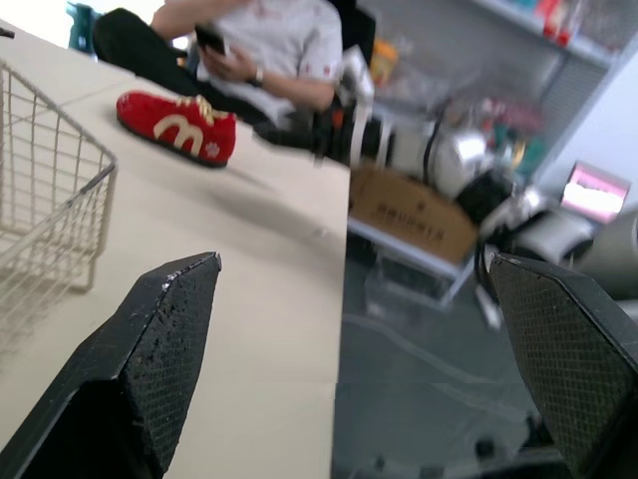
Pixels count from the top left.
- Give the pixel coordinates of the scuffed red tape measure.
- This photo doesn't show any scuffed red tape measure.
- Depth check: is point (330,217) in front of the seated person from the camera's point of view? True or false?
- true
- Need depth of the red shoe from the camera. Measure in centimetres.
- ~46.9 centimeters
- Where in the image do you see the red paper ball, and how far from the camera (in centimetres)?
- I can't spot any red paper ball.
